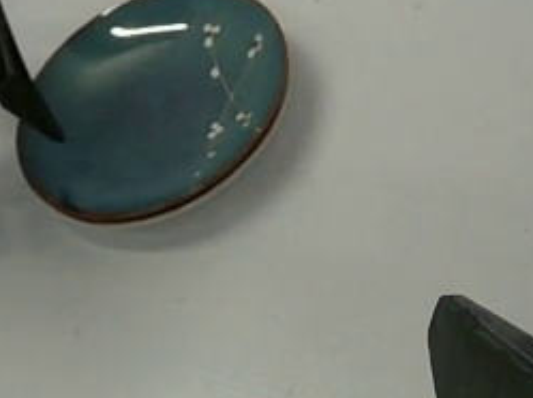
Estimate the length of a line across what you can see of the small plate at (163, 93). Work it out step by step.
Real size ≈ 21.2 cm
Edge pixels: (36, 192), (272, 15)
Apparent size = √((272 − 36)² + (192 − 15)²) = 295 px
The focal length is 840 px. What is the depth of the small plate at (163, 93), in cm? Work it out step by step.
Distance = focal length × real size / apparent size = 840 × 21.2 / 295 = 60.4 cm
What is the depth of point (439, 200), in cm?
52.5
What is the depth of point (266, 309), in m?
0.525
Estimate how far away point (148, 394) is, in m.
0.521
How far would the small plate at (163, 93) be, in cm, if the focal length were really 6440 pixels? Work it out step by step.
Distance = focal length × real size / apparent size = 6440 × 21.2 / 295 = 462.8 cm
